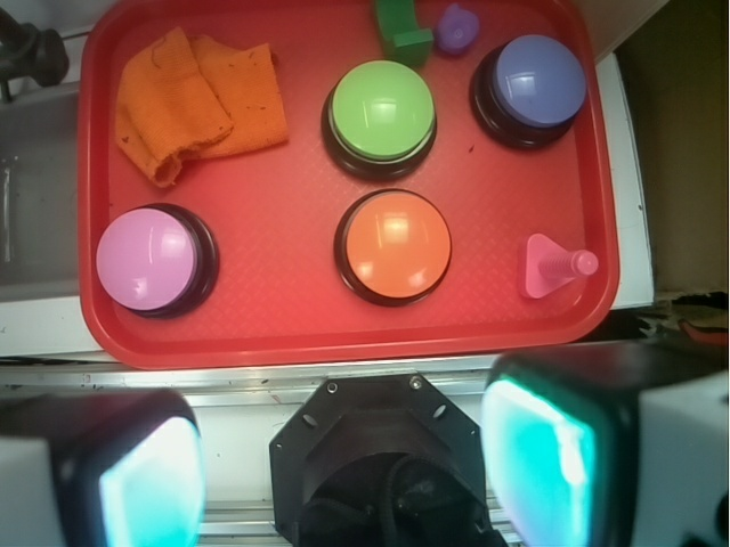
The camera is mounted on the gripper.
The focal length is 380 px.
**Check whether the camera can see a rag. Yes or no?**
Yes.

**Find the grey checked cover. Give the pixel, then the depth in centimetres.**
This image doesn't seem to have a grey checked cover in it.

